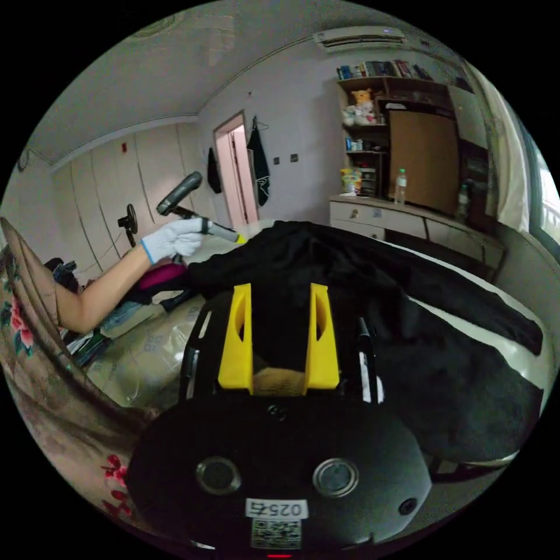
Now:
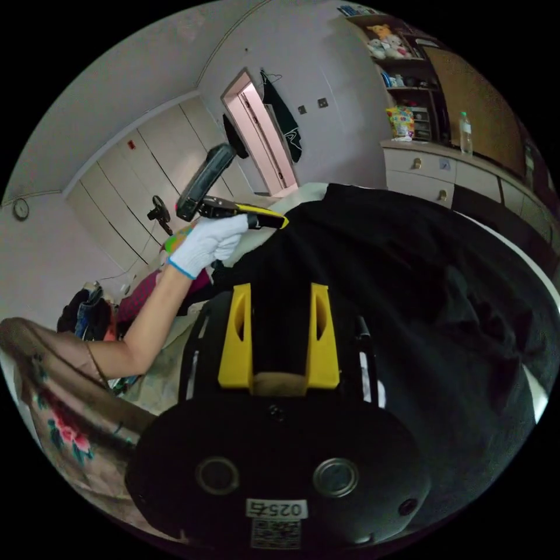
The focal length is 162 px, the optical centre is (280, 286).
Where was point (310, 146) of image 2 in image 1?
[276, 193]
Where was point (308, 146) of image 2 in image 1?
[274, 193]
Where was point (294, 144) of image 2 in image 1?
[263, 190]
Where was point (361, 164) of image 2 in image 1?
[315, 215]
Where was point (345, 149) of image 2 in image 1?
[304, 200]
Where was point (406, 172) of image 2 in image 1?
[346, 220]
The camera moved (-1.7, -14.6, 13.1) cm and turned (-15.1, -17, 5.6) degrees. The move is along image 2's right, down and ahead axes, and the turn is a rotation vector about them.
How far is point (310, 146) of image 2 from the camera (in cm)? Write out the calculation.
Match in image 1: (276, 193)
Lens distortion: too large to triangulate
Depth ≈ 164.5 cm
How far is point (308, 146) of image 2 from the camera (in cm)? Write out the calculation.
Match in image 1: (274, 193)
Lens distortion: too large to triangulate
Depth ≈ 166.6 cm
